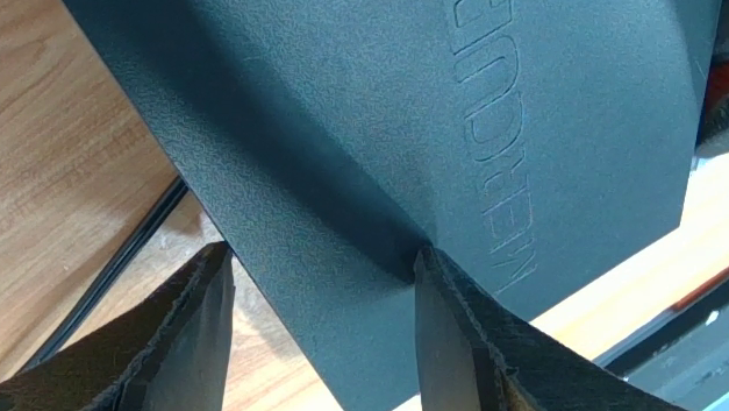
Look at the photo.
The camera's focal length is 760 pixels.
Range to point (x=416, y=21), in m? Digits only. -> 0.108
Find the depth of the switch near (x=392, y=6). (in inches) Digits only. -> 4.1
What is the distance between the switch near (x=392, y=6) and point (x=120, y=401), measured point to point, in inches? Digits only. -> 2.4
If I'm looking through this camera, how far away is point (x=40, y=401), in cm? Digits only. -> 7.2
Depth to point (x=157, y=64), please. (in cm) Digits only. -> 9.4
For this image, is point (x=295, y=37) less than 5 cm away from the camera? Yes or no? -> no
